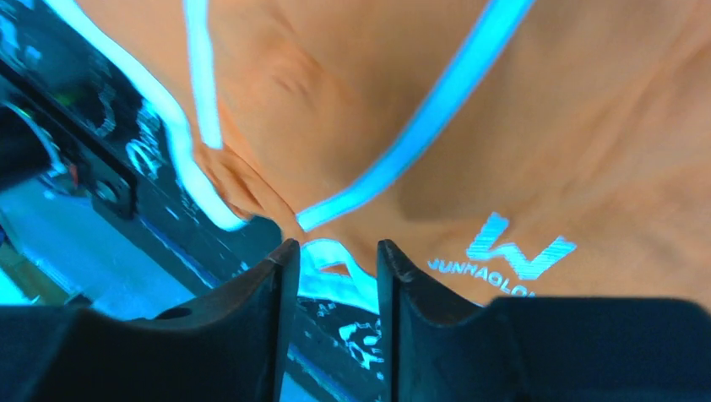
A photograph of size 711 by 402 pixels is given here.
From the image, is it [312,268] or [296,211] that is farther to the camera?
[312,268]

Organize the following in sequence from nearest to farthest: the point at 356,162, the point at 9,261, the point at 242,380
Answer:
the point at 242,380 < the point at 356,162 < the point at 9,261

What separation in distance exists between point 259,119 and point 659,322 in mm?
167

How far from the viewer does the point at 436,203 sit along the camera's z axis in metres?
0.157

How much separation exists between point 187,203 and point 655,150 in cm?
27.5

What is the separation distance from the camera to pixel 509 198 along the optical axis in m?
0.139

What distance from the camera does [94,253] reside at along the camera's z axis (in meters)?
0.471

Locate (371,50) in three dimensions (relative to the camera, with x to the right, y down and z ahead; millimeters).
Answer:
(6, -55, 133)

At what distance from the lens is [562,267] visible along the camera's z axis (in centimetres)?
14.7

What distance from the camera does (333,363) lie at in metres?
0.307

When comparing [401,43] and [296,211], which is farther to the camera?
[296,211]

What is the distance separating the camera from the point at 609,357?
0.102 ft

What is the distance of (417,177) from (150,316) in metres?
0.499

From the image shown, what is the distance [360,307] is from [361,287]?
0.033 meters

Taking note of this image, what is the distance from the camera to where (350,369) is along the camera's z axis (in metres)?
0.298

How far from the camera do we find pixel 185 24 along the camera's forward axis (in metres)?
0.170

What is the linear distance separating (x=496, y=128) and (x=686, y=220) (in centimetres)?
6.6

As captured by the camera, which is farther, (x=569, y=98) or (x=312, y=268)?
(x=312, y=268)

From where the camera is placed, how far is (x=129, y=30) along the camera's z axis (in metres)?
0.189

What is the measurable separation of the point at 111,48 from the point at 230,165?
92mm

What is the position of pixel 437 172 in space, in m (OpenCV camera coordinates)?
(0.033, -0.011, 0.147)

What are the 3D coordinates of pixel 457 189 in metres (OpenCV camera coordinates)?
(0.041, -0.004, 0.147)

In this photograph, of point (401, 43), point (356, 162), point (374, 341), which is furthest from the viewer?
point (374, 341)
